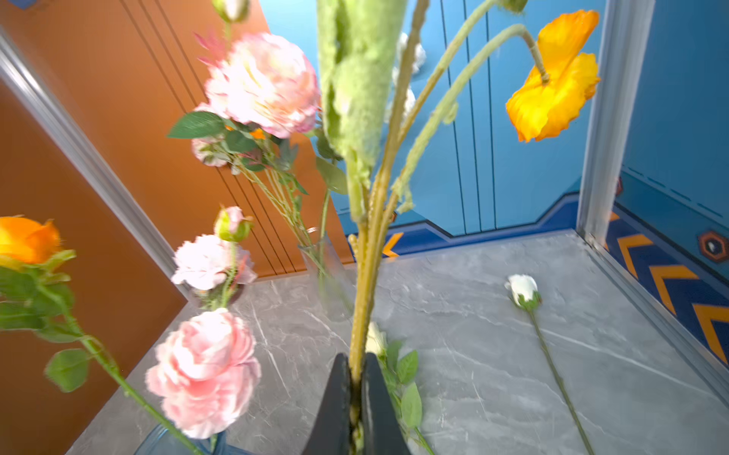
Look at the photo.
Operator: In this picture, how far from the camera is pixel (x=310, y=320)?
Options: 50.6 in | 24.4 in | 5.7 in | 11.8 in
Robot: 24.4 in
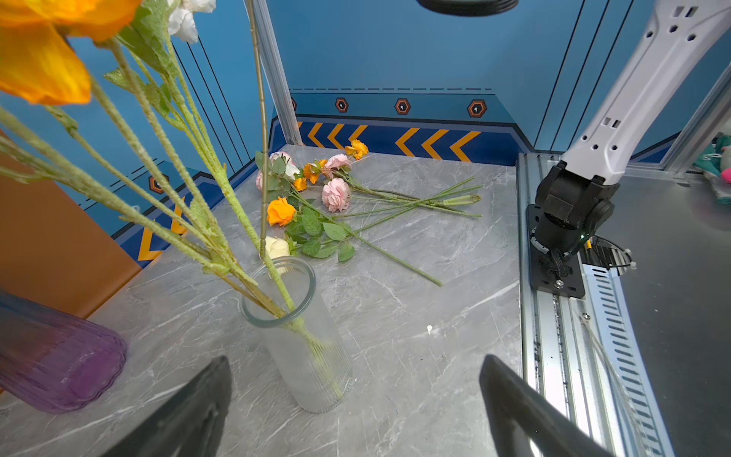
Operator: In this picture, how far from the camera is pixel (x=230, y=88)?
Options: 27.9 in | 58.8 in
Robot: 27.9 in
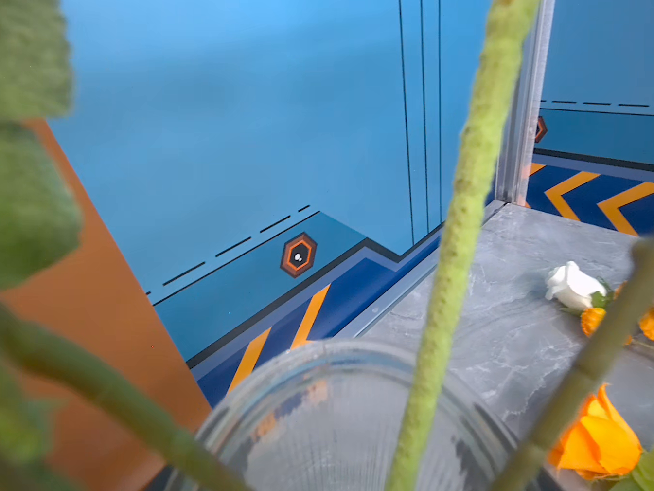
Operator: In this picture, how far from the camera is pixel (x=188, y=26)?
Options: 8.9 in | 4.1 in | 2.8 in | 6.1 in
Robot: 8.9 in
